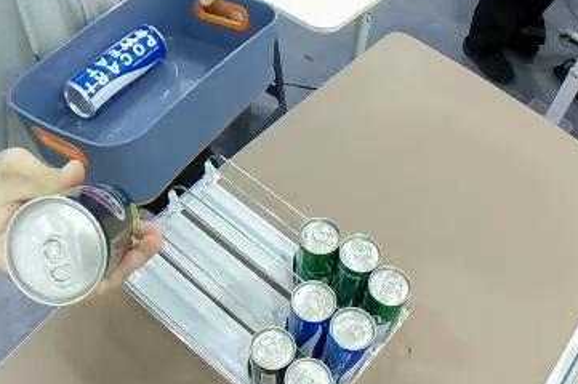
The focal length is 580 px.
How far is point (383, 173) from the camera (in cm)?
92.8
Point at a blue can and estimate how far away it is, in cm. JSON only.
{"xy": [140, 48], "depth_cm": 64.9}
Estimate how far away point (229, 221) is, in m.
0.844
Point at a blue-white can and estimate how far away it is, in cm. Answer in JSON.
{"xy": [314, 303], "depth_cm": 64.4}
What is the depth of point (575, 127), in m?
2.425
